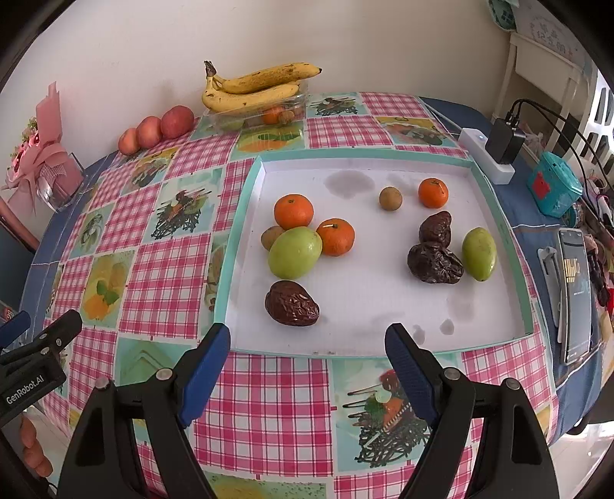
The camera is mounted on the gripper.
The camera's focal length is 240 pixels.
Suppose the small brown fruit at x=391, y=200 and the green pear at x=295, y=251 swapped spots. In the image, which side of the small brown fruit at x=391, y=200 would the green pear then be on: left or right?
Right

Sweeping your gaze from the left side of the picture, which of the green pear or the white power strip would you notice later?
The white power strip

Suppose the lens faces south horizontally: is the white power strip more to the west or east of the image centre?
West

